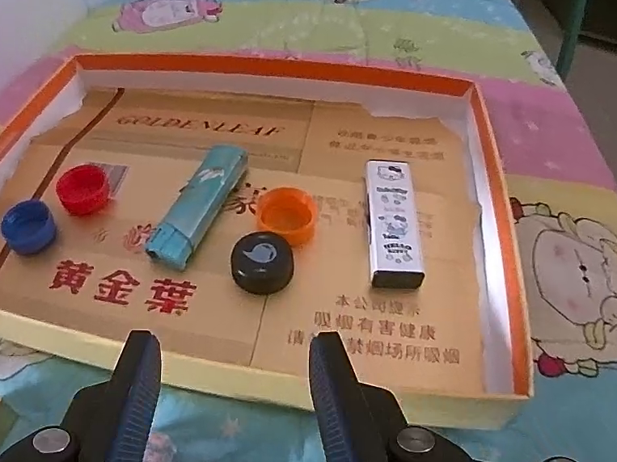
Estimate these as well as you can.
> in the image, relative to the black lid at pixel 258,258, is the orange-rimmed cardboard tray at pixel 447,346 left or right?
right
> Where the orange cap at pixel 285,211 is the reference, is the blue cap at pixel 29,228 right or left of it in the photo?
left
> Does the black lid come in wider than 10mm?
yes
> To bring the orange-rimmed cardboard tray at pixel 447,346 over to the blue cap at pixel 29,228, does the robot need to move it down or up in the image?
up
> To reach the orange cap at pixel 285,211, which vertical direction in the picture must the orange-rimmed cardboard tray at pixel 447,346 travel?
up
> Starting from the orange-rimmed cardboard tray at pixel 447,346, which way in the image do you go to reach the black lid: up or down?
up
